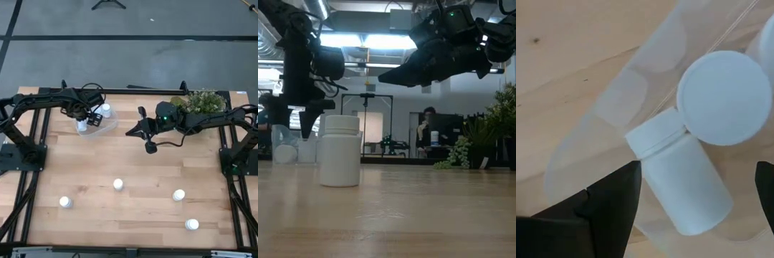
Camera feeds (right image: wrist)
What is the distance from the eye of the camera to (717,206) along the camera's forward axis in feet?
0.419

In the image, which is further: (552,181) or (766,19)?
(552,181)

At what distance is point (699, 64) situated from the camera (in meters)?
0.095

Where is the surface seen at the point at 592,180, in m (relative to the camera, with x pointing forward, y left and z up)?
(0.191, 0.041, -0.041)

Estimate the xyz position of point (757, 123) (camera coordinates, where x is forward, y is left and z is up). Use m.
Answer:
(0.090, -0.046, 0.002)

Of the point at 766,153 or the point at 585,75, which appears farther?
the point at 585,75

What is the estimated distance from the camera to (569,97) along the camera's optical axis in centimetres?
18.4

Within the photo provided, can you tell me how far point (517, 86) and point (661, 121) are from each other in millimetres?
131

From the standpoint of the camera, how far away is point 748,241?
16.7 cm

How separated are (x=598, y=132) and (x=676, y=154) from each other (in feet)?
0.257

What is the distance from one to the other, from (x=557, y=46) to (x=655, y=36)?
74 millimetres

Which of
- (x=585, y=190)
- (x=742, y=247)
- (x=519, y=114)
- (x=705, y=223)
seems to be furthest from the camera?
(x=519, y=114)

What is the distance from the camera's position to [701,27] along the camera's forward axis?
0.500 feet

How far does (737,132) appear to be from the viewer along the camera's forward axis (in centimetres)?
9.3

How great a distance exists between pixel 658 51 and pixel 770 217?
12.3cm

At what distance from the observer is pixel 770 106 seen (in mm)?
89

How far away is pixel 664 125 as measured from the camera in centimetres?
12.5

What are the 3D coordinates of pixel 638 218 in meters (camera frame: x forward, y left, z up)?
(0.186, 0.004, -0.072)

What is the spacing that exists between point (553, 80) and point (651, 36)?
81 mm

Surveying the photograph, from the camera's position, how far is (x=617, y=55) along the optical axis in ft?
0.555

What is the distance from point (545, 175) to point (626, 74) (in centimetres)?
10.8

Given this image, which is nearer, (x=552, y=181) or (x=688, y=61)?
(x=688, y=61)

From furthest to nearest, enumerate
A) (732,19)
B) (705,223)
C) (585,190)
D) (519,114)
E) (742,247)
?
(519,114)
(742,247)
(732,19)
(705,223)
(585,190)
